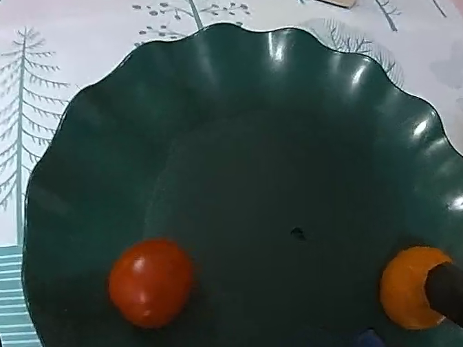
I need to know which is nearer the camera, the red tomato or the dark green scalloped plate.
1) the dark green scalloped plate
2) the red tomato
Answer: 2
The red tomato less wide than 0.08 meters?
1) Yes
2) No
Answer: 1
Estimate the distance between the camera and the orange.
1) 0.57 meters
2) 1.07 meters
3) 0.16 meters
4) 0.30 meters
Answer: 3
